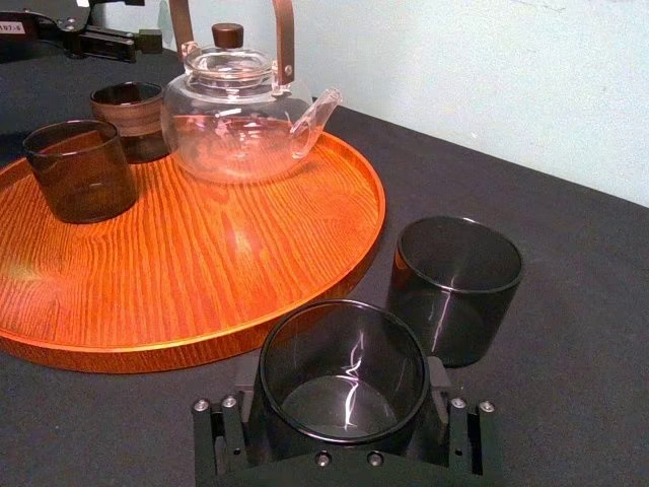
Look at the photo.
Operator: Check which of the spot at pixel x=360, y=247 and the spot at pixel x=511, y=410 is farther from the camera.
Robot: I'd go with the spot at pixel x=360, y=247.
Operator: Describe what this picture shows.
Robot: A robot gripper holds a dark glass cup on a dark tabletop, with another dark cup beside it and a round orange-brown tray carrying a clear teapot and two more cups.
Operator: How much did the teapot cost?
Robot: Can't tell from the photo.
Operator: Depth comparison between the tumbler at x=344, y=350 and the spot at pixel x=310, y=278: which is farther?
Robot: The spot at pixel x=310, y=278 is the farther one.
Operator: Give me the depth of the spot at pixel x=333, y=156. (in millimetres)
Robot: Somewhere near 414 millimetres.
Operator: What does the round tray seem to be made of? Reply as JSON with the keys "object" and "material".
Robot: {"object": "round tray", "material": "wood"}
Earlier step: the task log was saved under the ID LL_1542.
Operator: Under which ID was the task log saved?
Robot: LL_1542
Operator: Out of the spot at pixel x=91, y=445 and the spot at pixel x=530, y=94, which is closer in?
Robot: The spot at pixel x=91, y=445 is the nearer one.
